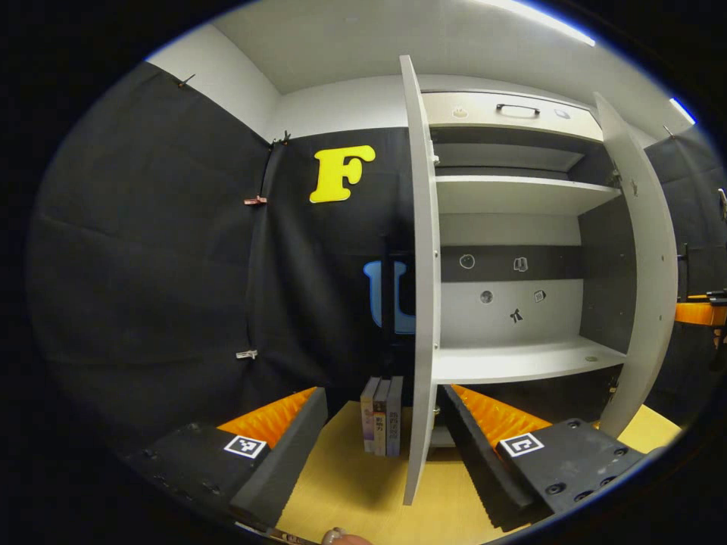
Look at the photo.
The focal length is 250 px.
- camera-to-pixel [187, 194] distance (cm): 62.6
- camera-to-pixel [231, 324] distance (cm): 83.5
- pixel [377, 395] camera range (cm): 57.6
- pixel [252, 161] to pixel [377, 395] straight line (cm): 114.5
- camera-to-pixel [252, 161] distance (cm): 91.7
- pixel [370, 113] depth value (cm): 96.3
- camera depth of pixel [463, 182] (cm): 45.5
